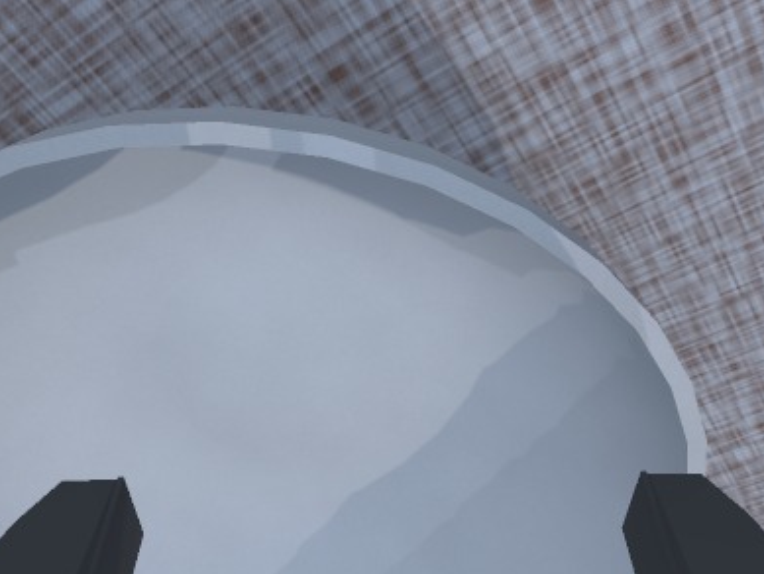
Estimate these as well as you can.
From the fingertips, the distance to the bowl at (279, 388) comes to 6.4 cm.
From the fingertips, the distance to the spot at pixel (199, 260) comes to 6.5 cm.
